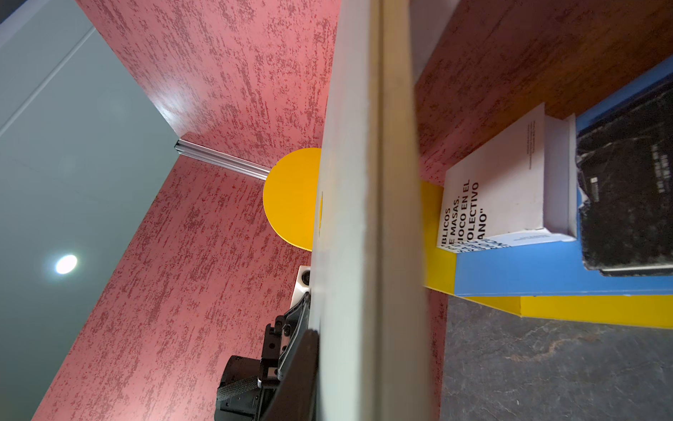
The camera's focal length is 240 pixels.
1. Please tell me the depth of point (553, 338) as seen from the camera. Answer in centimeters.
Around 40.3 centimeters
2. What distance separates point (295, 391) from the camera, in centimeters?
Around 6.7 centimeters
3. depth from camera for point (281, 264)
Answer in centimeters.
Around 73.5 centimeters
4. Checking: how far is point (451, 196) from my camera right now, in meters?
Around 0.462 meters
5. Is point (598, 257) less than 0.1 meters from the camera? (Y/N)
N
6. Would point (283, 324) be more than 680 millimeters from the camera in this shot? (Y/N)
N
